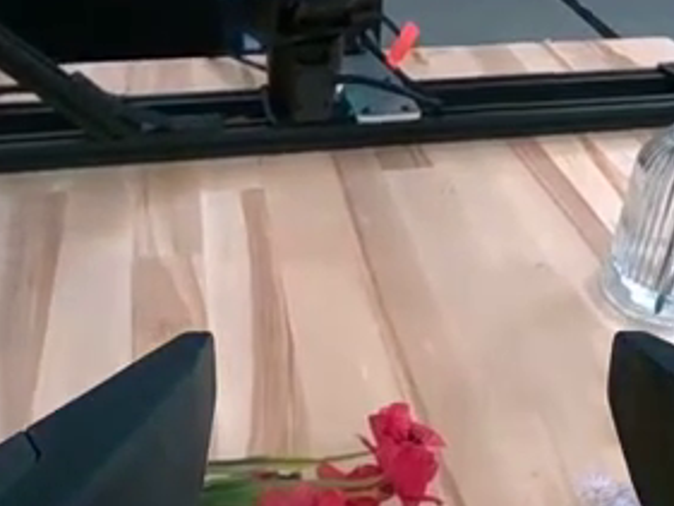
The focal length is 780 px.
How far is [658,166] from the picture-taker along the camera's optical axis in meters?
0.41

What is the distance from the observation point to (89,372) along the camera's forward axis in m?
0.40

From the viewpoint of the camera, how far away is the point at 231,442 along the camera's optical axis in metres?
0.36

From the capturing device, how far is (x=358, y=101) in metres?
0.60

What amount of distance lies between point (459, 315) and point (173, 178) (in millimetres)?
234

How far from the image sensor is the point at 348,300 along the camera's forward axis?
451 millimetres

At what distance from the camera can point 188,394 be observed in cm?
9.1

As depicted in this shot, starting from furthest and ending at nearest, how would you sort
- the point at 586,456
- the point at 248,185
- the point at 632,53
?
the point at 632,53, the point at 248,185, the point at 586,456

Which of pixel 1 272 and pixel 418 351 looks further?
pixel 1 272

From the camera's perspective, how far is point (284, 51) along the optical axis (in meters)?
0.55

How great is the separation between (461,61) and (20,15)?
97.1 centimetres

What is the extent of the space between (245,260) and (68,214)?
0.426 ft

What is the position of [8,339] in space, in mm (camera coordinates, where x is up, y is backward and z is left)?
(-46, -419, 175)

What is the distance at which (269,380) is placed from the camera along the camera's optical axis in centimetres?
39.8

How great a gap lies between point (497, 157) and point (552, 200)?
0.213 ft

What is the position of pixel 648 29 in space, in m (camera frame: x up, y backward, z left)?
(0.905, -3.097, -1.265)

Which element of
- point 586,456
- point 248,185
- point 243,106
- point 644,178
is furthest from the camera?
point 243,106

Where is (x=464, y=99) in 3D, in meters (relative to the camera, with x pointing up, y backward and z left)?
(0.126, -0.631, -0.104)

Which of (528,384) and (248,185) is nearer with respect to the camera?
(528,384)

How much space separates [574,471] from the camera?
0.36m

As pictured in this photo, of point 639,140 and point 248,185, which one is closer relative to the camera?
point 248,185

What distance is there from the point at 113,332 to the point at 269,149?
0.21m

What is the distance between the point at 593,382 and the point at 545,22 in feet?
9.75
